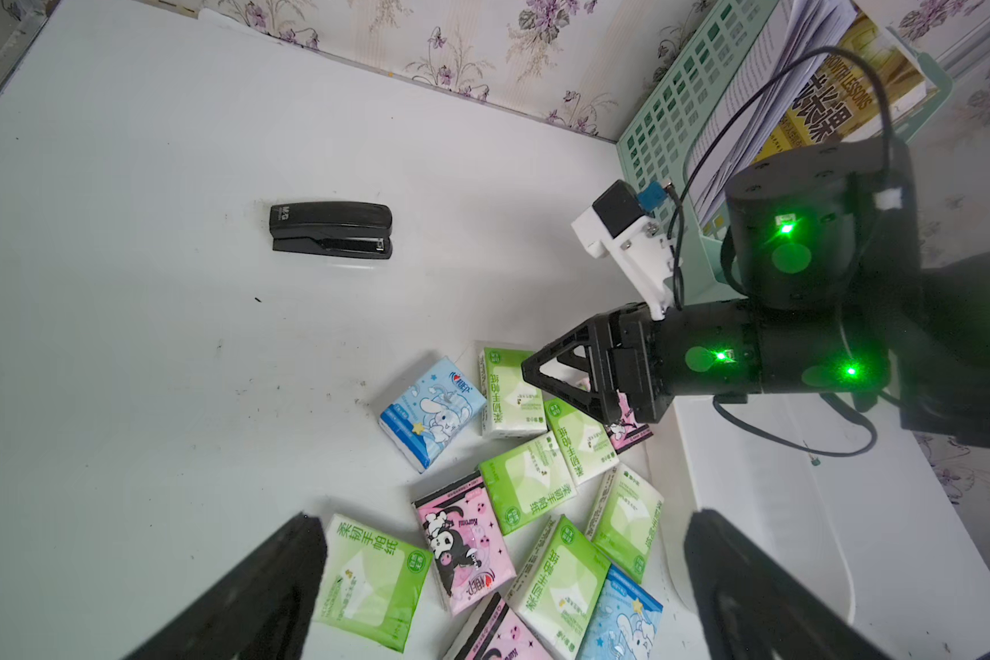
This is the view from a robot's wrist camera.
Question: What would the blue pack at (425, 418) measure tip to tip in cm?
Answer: 7.5 cm.

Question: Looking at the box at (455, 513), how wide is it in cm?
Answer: 4.9 cm.

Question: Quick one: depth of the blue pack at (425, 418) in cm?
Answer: 30.9 cm.

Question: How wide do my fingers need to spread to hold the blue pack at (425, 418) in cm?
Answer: 5.2 cm.

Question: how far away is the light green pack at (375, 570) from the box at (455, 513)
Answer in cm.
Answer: 6.1 cm.

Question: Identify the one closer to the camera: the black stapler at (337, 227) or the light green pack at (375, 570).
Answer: The light green pack.

